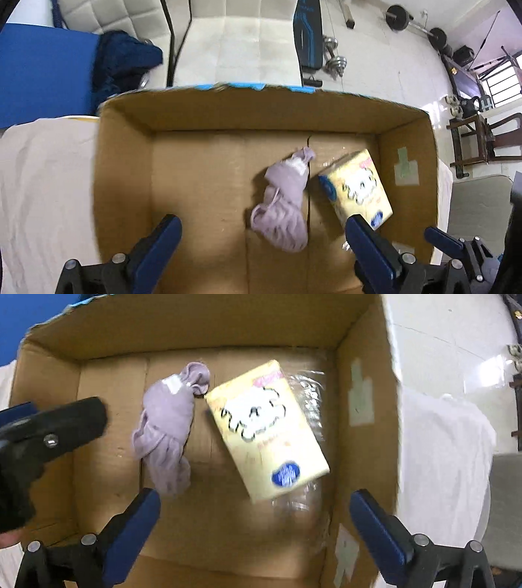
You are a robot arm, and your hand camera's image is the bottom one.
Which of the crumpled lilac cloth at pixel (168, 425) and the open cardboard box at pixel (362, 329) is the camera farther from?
The crumpled lilac cloth.
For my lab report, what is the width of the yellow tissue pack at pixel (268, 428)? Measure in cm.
It measures about 5.6 centimetres.
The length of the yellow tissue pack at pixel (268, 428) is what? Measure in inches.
Best guess, 3.3 inches.
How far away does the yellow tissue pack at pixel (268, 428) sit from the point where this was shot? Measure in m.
It's roughly 0.146 metres from the lens.
